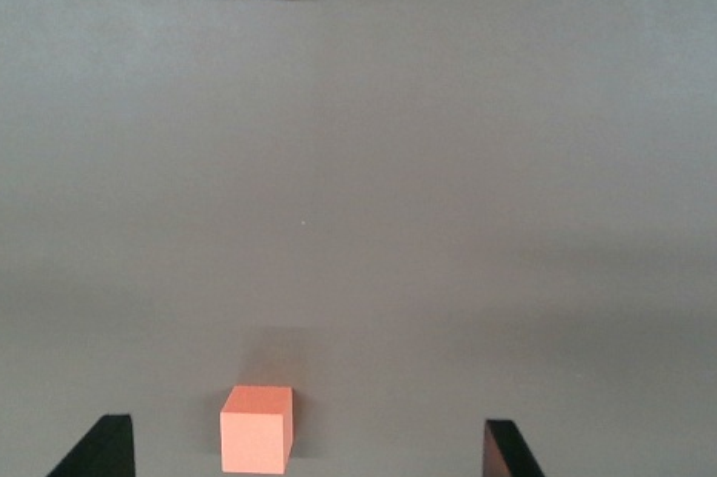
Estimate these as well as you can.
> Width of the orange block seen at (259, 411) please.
Something like 7 centimeters.
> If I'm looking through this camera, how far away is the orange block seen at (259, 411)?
57 centimeters.
